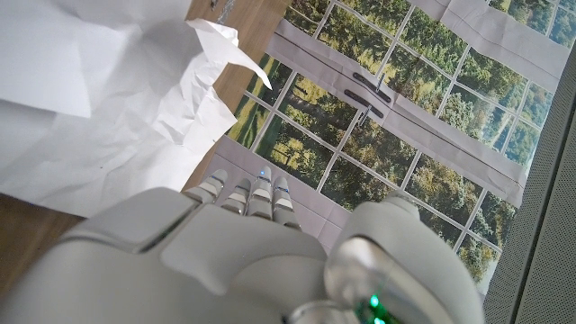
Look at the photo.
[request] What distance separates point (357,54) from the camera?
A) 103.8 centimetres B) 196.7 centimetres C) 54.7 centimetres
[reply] C
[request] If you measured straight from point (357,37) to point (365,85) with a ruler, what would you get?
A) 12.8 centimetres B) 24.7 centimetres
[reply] A
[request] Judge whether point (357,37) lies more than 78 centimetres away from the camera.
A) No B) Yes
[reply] A
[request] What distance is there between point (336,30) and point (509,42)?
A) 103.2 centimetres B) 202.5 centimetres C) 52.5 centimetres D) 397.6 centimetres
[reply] C
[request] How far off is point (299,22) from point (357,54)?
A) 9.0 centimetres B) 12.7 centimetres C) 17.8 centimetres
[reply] C
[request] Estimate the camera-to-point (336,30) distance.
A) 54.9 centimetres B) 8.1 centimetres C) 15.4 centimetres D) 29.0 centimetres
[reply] A
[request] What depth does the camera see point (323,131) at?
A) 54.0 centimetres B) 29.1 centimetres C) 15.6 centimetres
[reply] A
